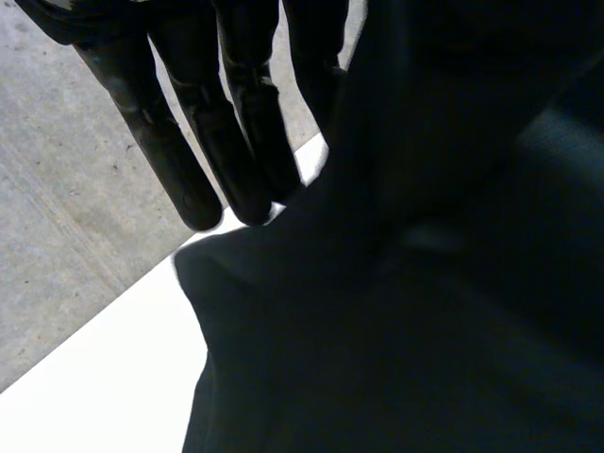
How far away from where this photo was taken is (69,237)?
0.49 m

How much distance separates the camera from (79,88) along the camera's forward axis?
513 mm

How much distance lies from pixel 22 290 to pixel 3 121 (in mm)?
209

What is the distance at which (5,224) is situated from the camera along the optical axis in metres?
0.44

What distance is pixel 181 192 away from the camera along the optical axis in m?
0.12

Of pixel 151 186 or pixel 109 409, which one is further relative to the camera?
pixel 151 186

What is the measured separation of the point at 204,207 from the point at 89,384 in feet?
0.96

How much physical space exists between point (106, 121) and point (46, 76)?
0.279 feet

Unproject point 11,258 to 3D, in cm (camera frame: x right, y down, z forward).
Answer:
(-35.4, 3.5, 44.6)

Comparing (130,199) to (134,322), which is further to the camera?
(130,199)

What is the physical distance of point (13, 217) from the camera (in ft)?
1.48

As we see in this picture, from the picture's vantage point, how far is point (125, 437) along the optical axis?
234 mm

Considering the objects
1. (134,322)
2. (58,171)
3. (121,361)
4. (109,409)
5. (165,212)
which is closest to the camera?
(109,409)

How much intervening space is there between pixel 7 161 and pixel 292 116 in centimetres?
51.7

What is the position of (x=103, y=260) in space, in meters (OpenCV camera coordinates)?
(-0.280, 0.044, 0.517)

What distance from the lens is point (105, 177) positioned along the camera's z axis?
0.53m

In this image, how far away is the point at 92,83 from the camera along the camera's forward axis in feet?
1.72

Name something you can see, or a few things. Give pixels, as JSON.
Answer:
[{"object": "garment", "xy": [397, 330]}]
